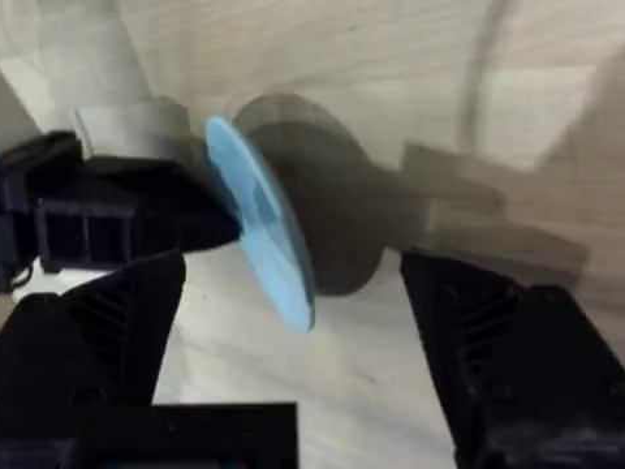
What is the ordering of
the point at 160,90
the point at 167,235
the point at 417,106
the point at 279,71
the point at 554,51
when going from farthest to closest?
the point at 160,90 → the point at 167,235 → the point at 279,71 → the point at 417,106 → the point at 554,51

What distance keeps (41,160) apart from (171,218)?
0.072 metres

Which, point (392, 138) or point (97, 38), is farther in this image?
point (97, 38)

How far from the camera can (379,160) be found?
0.216 metres

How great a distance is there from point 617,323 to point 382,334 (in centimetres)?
11.0

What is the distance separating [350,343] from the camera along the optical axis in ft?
0.913

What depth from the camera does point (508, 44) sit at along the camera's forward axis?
0.548 feet

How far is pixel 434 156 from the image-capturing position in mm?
201

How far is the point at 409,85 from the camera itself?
19.4cm

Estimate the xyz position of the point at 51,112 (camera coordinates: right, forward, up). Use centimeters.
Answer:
(-21.4, 38.0, 10.0)

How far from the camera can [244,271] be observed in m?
0.312

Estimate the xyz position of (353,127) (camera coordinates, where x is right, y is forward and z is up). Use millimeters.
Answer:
(18, 217, 49)

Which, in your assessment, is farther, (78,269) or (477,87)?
(78,269)

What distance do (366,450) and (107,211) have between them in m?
0.219

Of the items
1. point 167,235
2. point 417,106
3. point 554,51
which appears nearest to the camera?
point 554,51

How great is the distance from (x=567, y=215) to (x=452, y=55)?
0.073 metres

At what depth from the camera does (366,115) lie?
0.692ft

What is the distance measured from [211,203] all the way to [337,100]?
4.16 inches

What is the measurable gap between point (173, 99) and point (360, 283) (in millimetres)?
156

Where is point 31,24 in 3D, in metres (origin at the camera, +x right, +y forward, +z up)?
(-0.210, 0.344, 0.158)

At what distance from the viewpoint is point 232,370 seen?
14.75 inches

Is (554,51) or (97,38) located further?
(97,38)

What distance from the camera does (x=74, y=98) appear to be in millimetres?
350
